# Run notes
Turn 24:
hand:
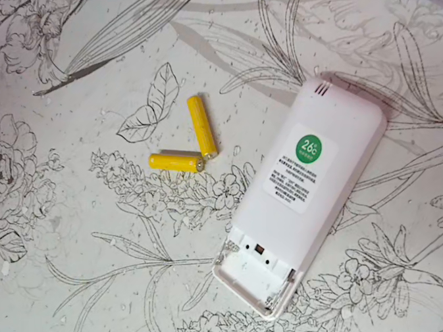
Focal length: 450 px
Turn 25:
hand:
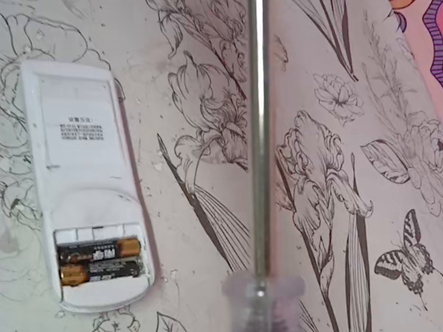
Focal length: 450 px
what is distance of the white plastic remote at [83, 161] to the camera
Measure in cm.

26.3

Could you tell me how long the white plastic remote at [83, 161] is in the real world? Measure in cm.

14.7

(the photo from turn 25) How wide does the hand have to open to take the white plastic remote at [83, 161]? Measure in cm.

5.6

